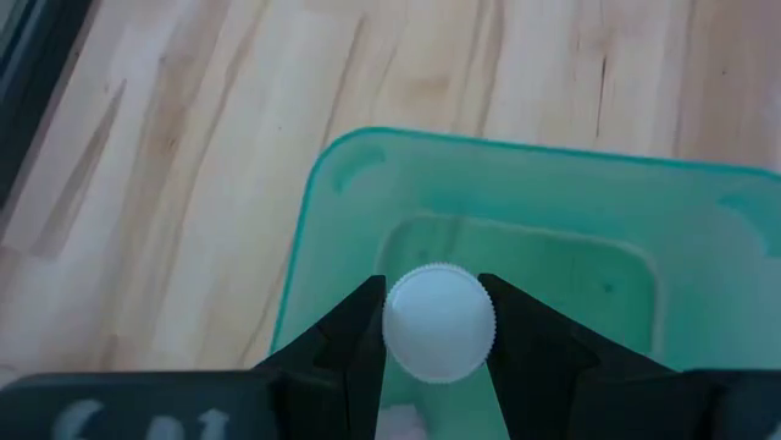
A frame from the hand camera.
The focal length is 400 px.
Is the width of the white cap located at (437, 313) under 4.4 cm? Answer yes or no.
Yes
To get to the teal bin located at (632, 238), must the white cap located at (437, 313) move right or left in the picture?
Right
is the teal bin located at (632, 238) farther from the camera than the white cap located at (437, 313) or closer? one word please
Farther
